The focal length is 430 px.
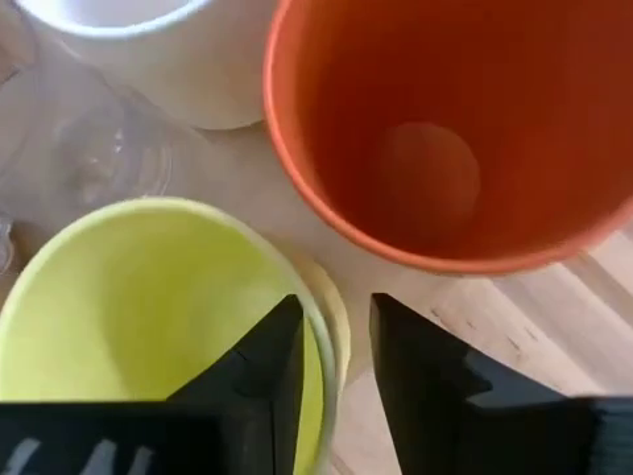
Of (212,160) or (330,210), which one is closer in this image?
(330,210)

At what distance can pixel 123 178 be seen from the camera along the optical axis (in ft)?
0.65

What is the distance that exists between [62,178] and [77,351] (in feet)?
0.35

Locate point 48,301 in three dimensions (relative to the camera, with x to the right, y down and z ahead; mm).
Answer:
(-76, 18, 117)

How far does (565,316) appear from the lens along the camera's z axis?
0.30 metres

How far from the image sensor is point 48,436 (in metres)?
0.03

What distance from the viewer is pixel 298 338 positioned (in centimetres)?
8.5

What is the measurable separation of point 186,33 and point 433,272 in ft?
0.29

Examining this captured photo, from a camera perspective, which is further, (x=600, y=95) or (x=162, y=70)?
(x=162, y=70)

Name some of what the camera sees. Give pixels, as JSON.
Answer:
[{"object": "orange tumbler", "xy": [489, 119]}]

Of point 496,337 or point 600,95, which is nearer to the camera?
point 600,95

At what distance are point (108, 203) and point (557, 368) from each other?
304mm

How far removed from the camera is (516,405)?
5.6 cm

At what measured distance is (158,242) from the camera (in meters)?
0.13

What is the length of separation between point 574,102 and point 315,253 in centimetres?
10.8

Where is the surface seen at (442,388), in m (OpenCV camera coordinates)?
(0.019, 0.023, 0.065)

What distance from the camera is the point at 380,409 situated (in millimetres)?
315

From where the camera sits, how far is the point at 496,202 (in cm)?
15.1
